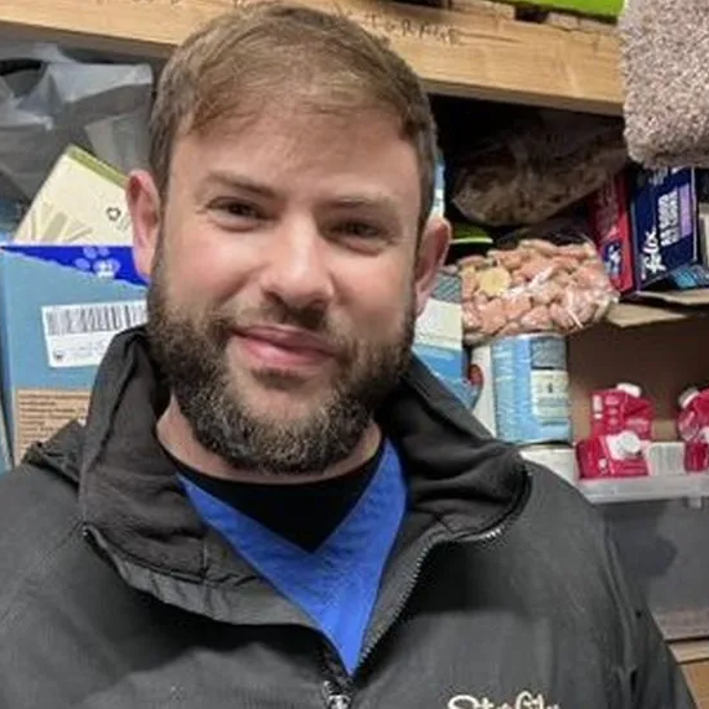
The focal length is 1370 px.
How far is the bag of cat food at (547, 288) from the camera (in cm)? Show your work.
Opposite edges: (461, 304), (615, 287)
Actual size ≈ 18.4 cm
Apparent size = √((615 − 461)² + (304 − 287)²) = 155 px
Depth = focal length × actual size ÷ apparent size = 1370 × 18.4 ÷ 155 = 162.6 cm
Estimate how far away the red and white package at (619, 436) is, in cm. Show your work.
Opposite edges: (618, 383), (618, 477)
Actual size ≈ 11.5 cm
Apparent size = 477 − 383 = 94 px
Depth = focal length × actual size ÷ apparent size = 1370 × 11.5 ÷ 94 = 167.6 cm
